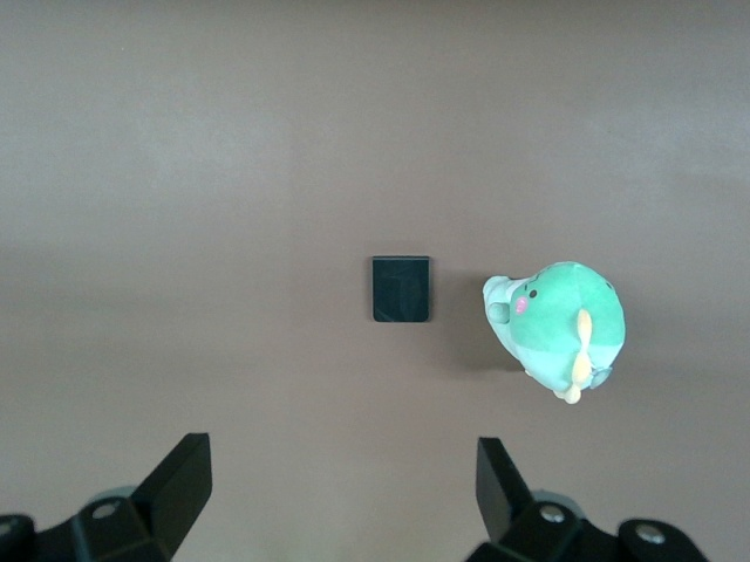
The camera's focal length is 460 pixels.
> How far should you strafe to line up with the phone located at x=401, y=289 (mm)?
45 millimetres to the right
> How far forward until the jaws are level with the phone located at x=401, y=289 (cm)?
41.9 centimetres
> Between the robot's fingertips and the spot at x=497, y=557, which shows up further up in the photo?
the robot's fingertips
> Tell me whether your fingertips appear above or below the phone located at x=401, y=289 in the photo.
below
